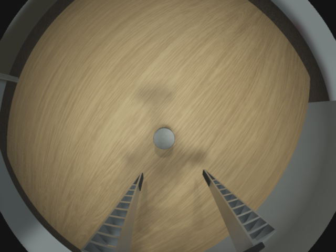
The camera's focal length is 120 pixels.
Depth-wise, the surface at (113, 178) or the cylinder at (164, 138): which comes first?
the cylinder at (164, 138)

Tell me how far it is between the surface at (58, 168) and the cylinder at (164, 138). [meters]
approx. 0.276 meters

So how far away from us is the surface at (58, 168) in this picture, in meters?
approx. 0.185 meters

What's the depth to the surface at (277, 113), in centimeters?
approx. 19.5 centimeters

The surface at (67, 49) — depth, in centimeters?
approx. 17.1 centimeters

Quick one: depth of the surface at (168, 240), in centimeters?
approx. 20.2 centimeters

